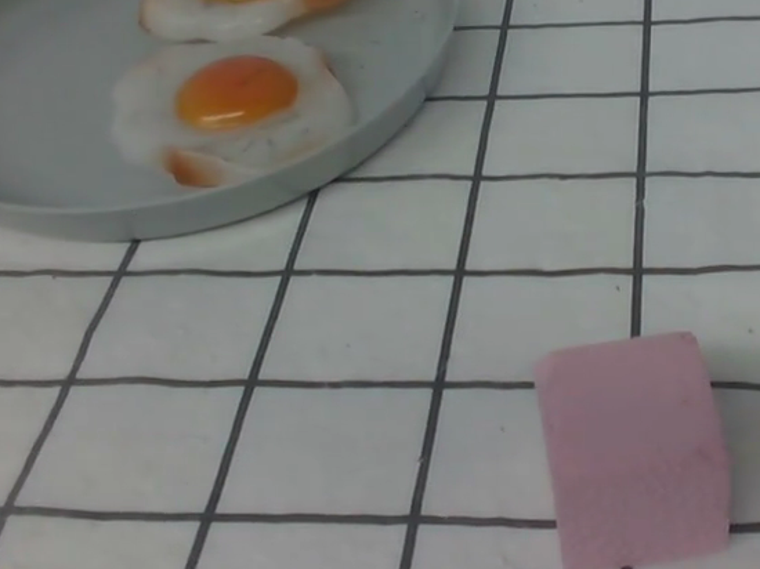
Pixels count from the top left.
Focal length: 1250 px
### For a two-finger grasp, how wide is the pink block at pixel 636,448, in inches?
~1.4 inches

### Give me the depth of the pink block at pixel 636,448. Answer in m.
~0.248 meters

